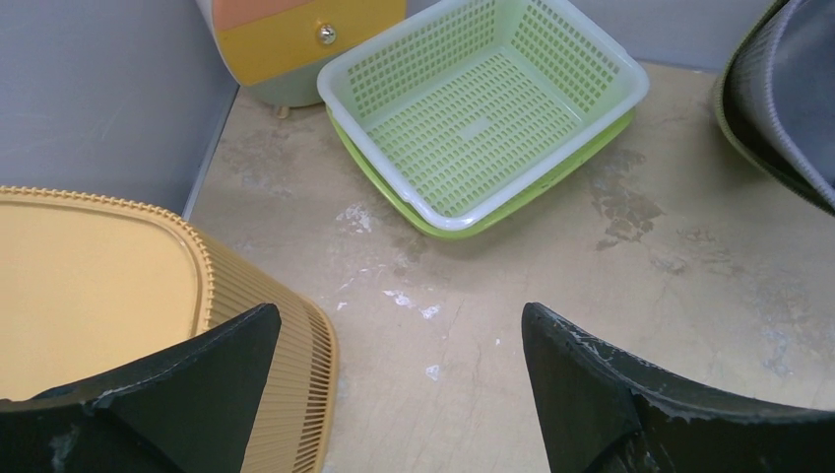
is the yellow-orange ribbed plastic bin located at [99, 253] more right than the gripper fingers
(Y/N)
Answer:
N.
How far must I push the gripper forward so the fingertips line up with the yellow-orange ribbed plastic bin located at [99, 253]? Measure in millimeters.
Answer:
57
